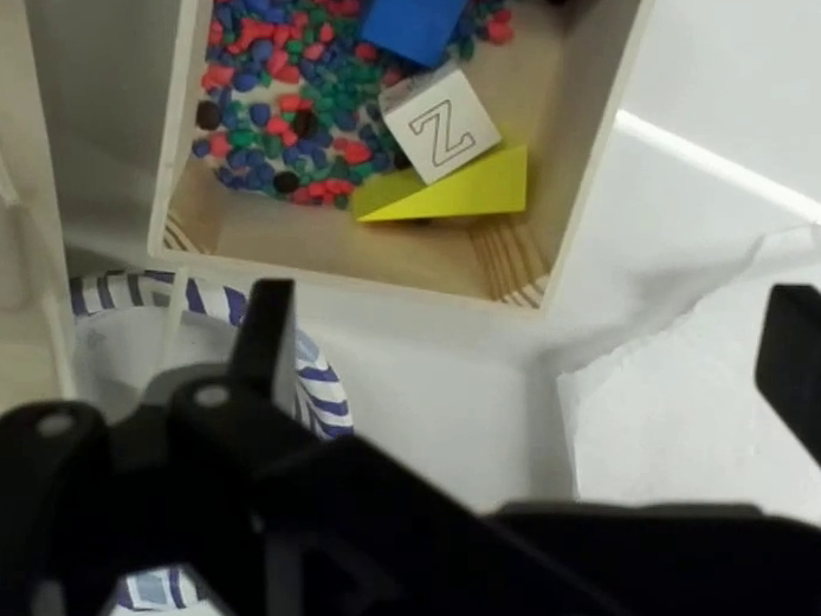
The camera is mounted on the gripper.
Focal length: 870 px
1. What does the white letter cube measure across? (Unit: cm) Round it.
3
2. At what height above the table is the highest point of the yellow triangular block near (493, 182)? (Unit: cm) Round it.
3
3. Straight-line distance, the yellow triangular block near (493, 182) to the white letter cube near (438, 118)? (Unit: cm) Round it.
3
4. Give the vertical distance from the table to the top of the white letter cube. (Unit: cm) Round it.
3
